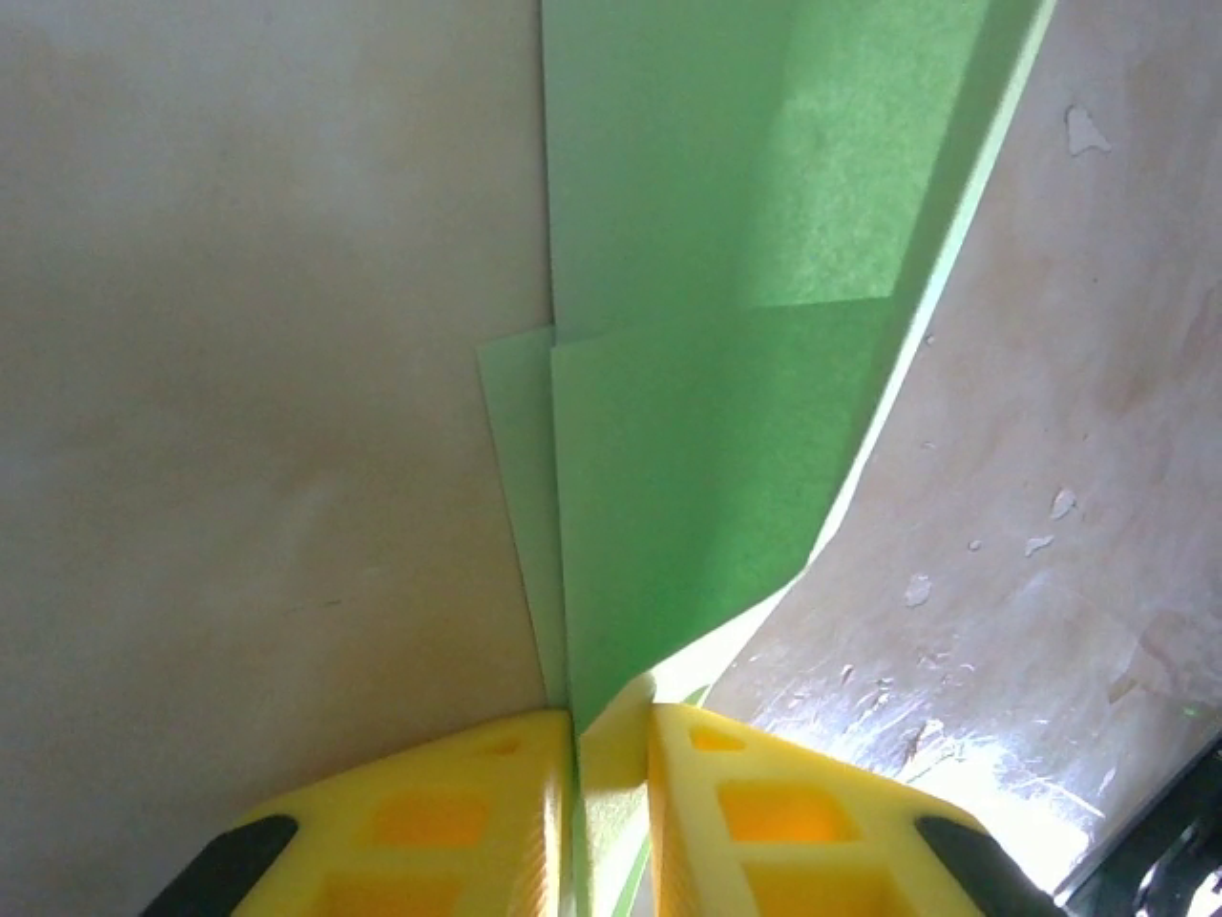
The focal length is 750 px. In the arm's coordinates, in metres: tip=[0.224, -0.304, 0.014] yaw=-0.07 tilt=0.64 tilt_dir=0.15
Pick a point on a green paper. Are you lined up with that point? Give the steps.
Green paper: at (516, 363)
Going straight down, the gripper lands at: (605, 739)
Error right in the picture ≈ -0.010 m
Error up in the picture ≈ 0.048 m
Picture right, in the arm's axes = (cos(yaw), sin(yaw)) = (cos(-0.07), sin(-0.07)) = (0.998, -0.070)
Picture up, in the arm's axes = (-sin(yaw), cos(yaw)) = (0.070, 0.998)
Move = error right · picture right + error up · picture up = -0.010 · (0.998, -0.070) + 0.048 · (0.070, 0.998) = (-0.007, 0.049) m
Goal = tip + move = (0.224, -0.304) + (-0.007, 0.049) = (0.217, -0.255) m
Distance to move = √((-0.007)² + 0.049²) = 0.049 m
Lined up (within 0.02 m)? 0.049 ≥ 0.02, so no
